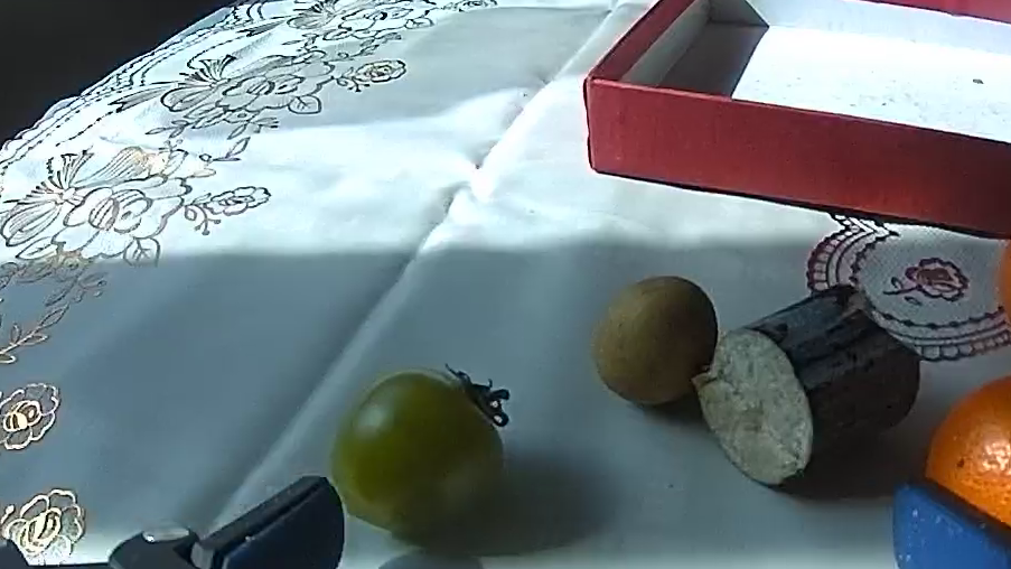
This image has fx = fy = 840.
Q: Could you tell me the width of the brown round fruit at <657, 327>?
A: 2.6 centimetres.
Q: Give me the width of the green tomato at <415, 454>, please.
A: 3.3 centimetres.
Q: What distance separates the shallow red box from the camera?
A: 33.3 centimetres.
